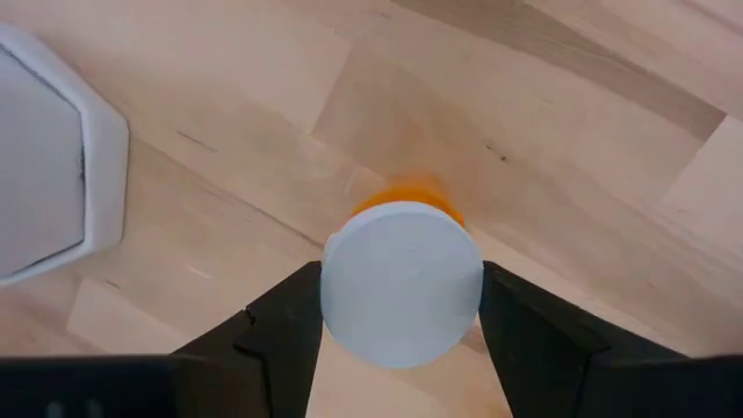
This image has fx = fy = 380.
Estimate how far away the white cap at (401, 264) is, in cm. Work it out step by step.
Physical size ≈ 4.6 cm
Edges: (401, 202), (401, 366)
Size in the image = 366 - 202 = 164 px
Distance = focal length · physical size / size in the image = 380 · 4.6 / 164 = 10.7 cm
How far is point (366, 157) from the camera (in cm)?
17.9
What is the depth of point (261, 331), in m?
0.064
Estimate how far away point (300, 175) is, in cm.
18.6
